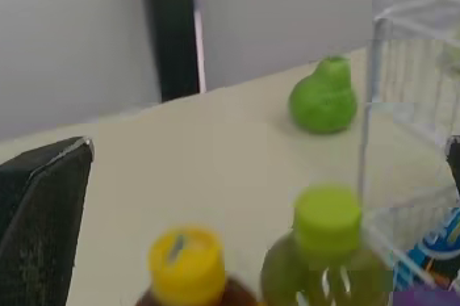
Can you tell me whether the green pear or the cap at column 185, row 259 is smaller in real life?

the cap

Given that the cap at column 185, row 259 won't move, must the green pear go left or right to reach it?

left

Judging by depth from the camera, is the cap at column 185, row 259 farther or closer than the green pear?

closer

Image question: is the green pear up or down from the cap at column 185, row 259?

up

